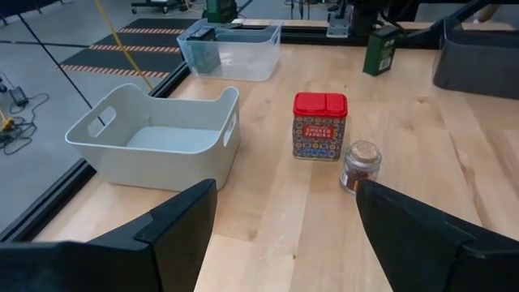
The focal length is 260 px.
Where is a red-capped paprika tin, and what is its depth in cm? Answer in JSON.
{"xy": [319, 108], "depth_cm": 31.7}
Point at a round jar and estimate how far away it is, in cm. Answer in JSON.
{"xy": [362, 157], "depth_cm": 28.4}
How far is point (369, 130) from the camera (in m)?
0.401
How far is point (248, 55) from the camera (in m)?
0.503
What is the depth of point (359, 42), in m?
0.617
